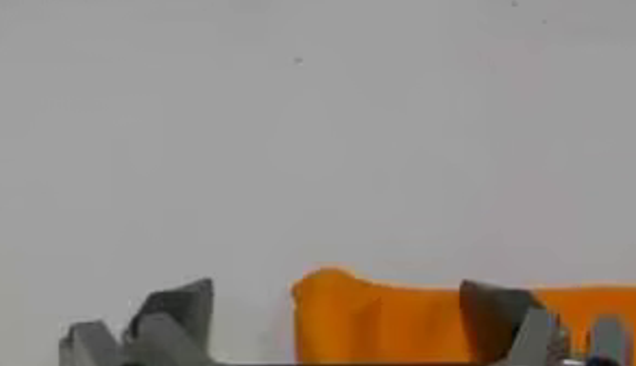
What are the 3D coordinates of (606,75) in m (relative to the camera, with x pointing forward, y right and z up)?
(0.350, 0.141, 0.053)

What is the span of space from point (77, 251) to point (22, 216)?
0.026 metres

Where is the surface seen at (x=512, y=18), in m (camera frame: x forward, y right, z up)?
(0.380, 0.104, 0.088)

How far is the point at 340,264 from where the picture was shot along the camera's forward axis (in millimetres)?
245

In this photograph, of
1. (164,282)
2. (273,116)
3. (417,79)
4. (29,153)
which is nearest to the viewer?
(164,282)

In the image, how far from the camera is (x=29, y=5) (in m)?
0.343

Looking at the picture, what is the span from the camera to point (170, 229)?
24.9cm

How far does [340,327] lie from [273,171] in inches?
2.70

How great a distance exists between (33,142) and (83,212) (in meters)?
0.044

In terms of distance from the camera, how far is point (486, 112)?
12.50 inches

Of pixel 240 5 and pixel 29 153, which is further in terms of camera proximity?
pixel 240 5

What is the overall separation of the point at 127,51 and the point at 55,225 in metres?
0.108

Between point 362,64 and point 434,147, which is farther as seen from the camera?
point 362,64

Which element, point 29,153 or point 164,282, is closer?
point 164,282

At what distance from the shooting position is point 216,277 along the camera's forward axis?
9.28 inches

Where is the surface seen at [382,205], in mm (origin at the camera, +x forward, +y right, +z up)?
(268, 24, -8)

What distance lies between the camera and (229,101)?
11.96 inches

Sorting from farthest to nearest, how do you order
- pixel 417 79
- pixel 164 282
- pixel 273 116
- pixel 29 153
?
pixel 417 79
pixel 273 116
pixel 29 153
pixel 164 282

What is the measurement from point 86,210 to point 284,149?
0.079 m

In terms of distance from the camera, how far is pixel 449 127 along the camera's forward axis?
0.307m

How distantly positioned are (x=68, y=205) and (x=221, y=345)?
7.6 centimetres

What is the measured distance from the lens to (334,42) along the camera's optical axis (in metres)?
0.347

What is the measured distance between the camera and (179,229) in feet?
0.817
